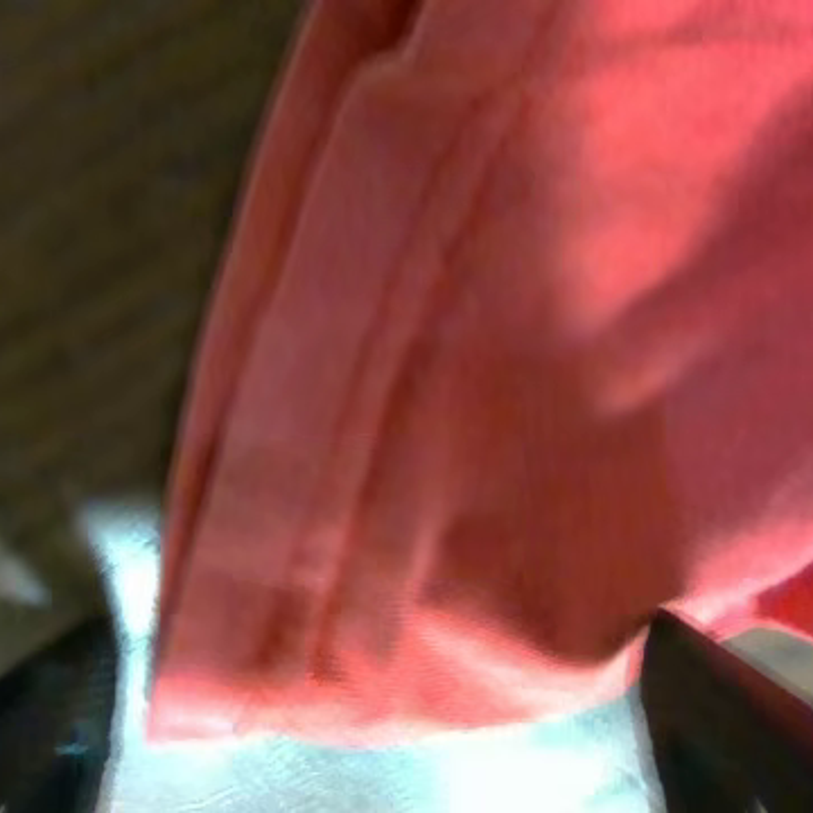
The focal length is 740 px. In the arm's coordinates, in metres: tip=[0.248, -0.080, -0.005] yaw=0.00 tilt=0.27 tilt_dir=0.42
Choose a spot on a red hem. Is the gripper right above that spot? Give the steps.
Red hem: at (265, 502)
Spot straight below the gripper: (368, 672)
Offset right in the image ≈ -0.012 m
Offset up in the image ≈ 0.024 m
Image right, in the arm's axes = (cos(yaw), sin(yaw)) = (cos(0.00), sin(0.00)) = (1.000, 0.000)
Image up, in the arm's axes = (-sin(yaw), cos(yaw)) = (0.000, 1.000)
Move = offset right × image right + offset up × image up = -0.012 × (1.000, 0.000) + 0.024 × (0.000, 1.000) = (-0.012, 0.024) m
Goal = tip + move = (0.248, -0.080) + (-0.012, 0.024) = (0.236, -0.056) m
Distance to move = √((-0.012)² + 0.024²) = 0.027 m
Lined up (within 0.02 m)? 0.027 ≥ 0.02, so no
